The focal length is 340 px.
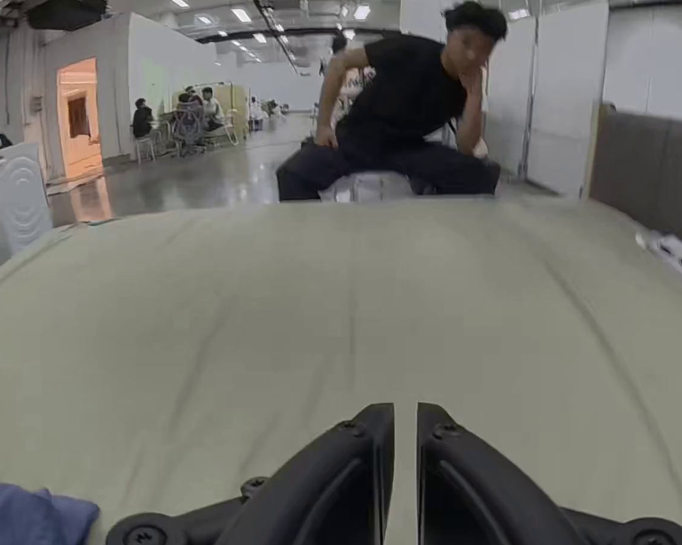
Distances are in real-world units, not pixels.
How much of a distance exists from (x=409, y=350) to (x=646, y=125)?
0.975 meters

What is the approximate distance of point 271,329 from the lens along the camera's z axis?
1.458 ft

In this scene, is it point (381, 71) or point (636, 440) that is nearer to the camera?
point (636, 440)

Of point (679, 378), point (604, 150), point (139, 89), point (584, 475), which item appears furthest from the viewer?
point (139, 89)

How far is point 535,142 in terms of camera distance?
2.801 m

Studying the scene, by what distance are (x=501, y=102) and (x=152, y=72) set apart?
6.260 meters

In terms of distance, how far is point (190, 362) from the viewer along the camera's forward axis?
38.8cm

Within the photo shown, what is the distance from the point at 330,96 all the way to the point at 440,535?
4.314 ft

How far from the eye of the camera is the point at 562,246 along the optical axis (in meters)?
0.622

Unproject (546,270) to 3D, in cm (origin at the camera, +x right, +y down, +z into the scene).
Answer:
(36.8, -0.1, 53.8)

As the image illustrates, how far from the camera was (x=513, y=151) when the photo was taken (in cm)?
324.4

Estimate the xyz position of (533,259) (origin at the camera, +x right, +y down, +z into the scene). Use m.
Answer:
(0.367, -0.023, 0.581)

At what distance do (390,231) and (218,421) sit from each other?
0.545 metres

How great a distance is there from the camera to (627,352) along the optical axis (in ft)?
1.068

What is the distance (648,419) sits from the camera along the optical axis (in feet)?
0.759

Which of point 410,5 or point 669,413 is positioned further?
point 410,5

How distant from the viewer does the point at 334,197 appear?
1323 mm

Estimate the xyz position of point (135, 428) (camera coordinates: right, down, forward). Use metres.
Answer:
(-0.218, 0.159, 0.294)

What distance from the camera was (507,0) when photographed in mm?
4916

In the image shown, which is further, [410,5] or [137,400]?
[410,5]

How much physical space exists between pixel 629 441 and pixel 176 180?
15.388ft

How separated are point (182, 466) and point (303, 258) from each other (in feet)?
1.425

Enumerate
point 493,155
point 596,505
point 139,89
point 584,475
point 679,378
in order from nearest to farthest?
point 596,505 → point 584,475 → point 679,378 → point 493,155 → point 139,89
